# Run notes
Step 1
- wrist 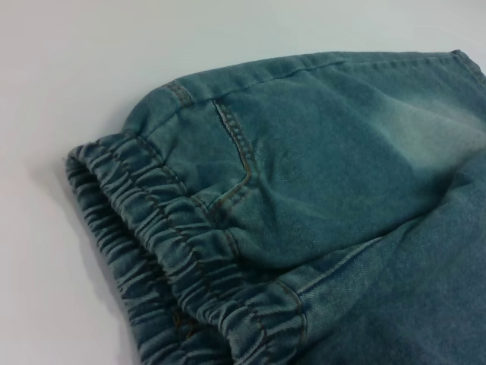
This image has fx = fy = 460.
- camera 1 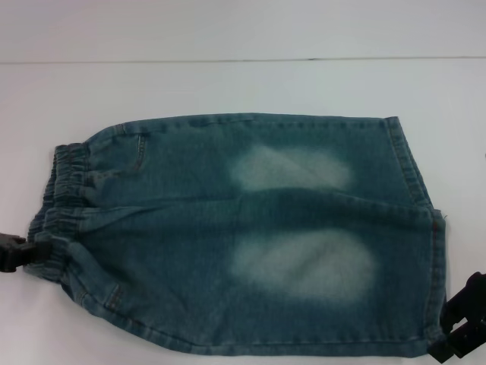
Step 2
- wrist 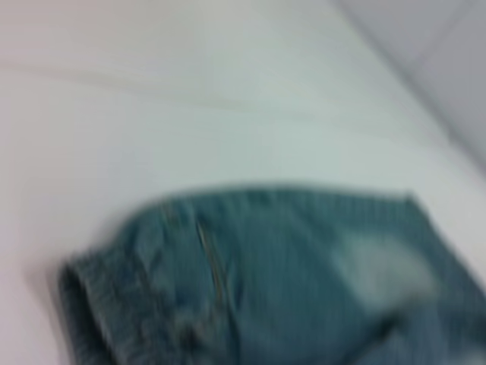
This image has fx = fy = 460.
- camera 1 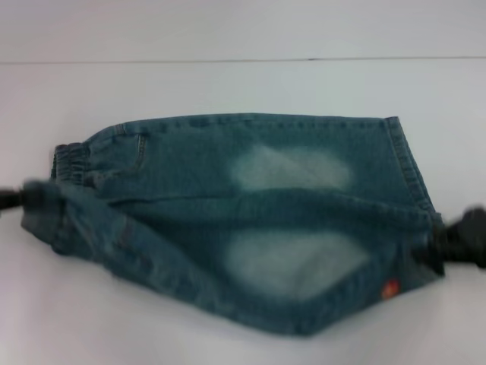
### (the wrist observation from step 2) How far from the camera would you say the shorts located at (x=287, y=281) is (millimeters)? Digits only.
378

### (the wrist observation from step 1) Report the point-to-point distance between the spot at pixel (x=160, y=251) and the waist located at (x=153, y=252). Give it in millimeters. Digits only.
4

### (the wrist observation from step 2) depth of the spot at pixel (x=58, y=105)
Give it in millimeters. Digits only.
382

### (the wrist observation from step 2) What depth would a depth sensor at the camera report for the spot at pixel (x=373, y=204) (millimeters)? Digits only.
551

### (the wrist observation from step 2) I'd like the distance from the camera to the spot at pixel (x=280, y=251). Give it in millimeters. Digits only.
397

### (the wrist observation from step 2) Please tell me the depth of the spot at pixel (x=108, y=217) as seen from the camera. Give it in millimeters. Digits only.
331

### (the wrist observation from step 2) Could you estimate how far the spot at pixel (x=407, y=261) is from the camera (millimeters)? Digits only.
490

